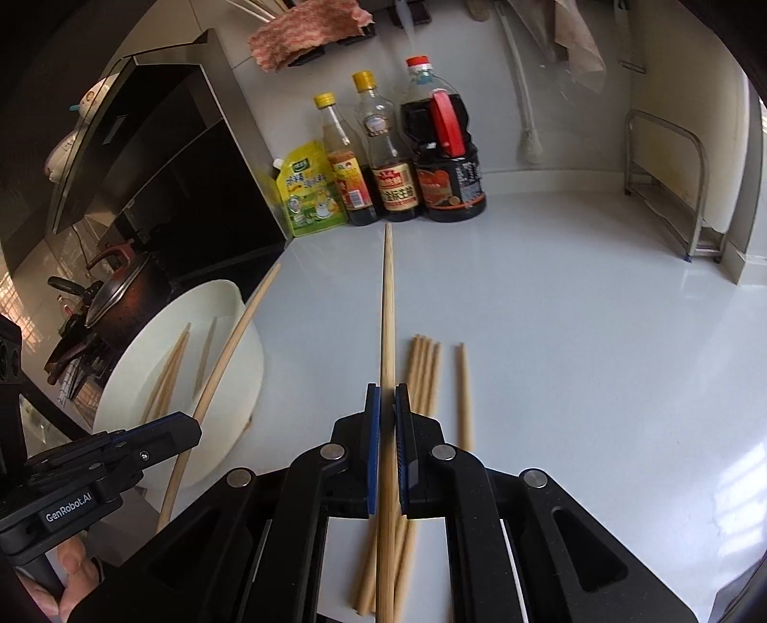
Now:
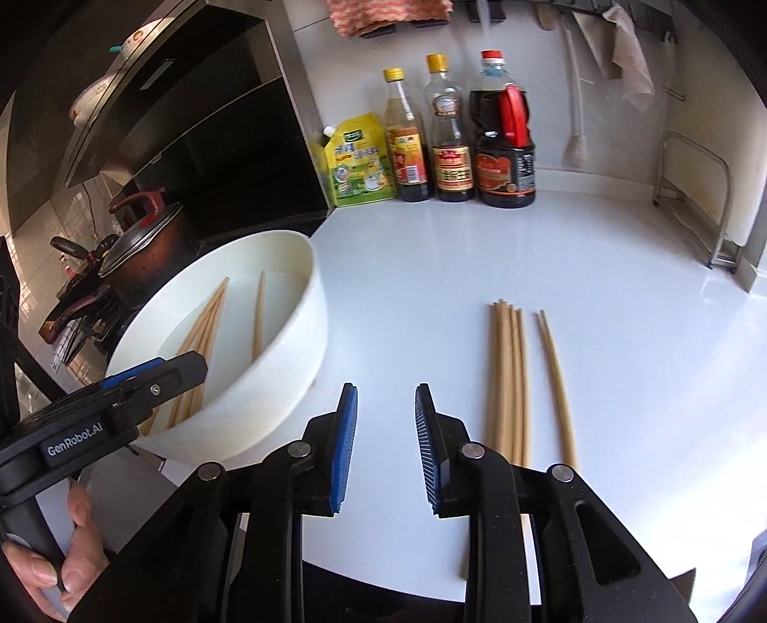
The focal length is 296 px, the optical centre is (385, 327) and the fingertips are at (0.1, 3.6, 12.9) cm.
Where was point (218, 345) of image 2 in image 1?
[177, 389]
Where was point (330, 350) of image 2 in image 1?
[266, 390]
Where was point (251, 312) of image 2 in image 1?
[199, 359]
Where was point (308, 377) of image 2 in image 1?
[243, 418]
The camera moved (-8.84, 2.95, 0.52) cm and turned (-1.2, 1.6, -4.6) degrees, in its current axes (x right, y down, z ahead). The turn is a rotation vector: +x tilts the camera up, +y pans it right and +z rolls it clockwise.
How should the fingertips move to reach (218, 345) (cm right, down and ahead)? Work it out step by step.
In image 1: (177, 389)
Lens distortion: too large to triangulate
Estimated depth ≈ 29.0 cm
Right of the camera ≈ -18.5 cm
Down from the camera ≈ 2.0 cm
Offset = (right, down, depth) − fingertips = (-18.5, 2.0, 29.0) − (0.1, 3.6, 12.9) = (-18.6, -1.6, 16.1) cm
Between the fingers? no
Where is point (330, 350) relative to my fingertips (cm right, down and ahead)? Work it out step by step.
In image 1: (266, 390)
Lens distortion: too large to triangulate
Estimated depth ≈ 28.4 cm
Right of the camera = (x − centre x) × depth / focal length = (330 − 385) × 28.4 / 296 = -5.3 cm
Down from the camera = (y − centre y) × depth / focal length = (350 − 327) × 28.4 / 296 = 2.2 cm
Offset = (right, down, depth) − fingertips = (-5.3, 2.2, 28.4) − (0.1, 3.6, 12.9) = (-5.4, -1.4, 15.5) cm
Between the fingers? no
